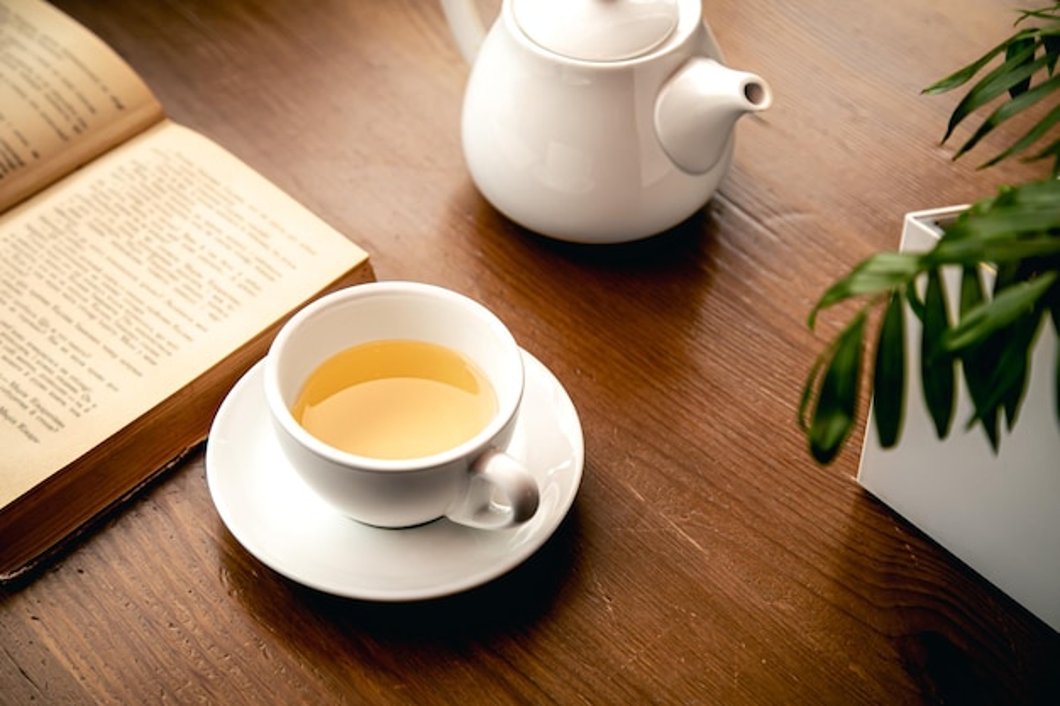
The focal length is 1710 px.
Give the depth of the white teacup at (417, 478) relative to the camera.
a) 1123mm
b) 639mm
b
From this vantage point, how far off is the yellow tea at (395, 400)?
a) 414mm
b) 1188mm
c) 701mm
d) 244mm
c
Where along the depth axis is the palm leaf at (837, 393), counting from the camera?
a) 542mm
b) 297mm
a
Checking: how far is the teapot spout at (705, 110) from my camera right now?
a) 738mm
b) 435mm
a
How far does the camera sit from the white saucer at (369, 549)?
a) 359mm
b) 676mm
b
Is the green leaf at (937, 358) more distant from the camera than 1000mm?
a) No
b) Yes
a
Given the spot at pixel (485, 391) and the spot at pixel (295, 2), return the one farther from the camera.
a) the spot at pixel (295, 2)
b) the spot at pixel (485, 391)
a
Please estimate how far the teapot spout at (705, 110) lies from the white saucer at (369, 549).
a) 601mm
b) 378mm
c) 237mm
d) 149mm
c
